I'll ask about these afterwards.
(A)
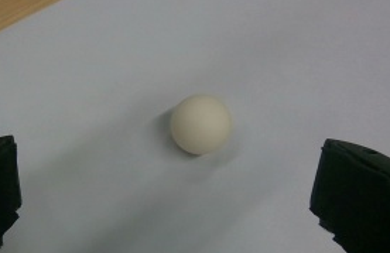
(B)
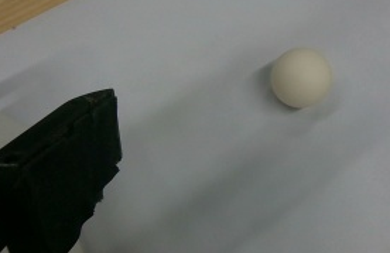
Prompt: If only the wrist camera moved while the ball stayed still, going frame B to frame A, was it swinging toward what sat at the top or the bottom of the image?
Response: The top.

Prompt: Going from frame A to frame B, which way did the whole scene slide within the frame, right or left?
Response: Right.

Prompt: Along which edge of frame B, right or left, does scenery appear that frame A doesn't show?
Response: Left.

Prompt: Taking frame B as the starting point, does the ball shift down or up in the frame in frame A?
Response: Down.

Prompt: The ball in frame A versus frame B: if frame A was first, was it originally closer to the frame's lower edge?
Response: Yes.

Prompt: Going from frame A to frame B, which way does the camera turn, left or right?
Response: Left.

